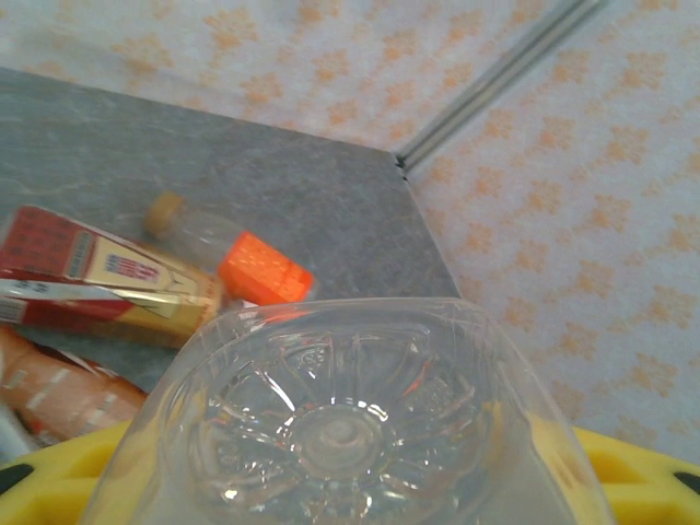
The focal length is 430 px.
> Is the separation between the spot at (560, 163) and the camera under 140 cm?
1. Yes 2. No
1
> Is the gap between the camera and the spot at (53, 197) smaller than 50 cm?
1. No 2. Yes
2
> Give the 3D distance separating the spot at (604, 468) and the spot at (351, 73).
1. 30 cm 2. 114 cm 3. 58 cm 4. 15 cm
3
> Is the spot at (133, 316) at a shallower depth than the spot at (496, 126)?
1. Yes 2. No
1
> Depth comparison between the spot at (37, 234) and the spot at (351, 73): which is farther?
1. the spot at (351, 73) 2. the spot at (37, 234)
1
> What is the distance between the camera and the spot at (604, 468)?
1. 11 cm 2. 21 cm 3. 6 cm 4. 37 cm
3
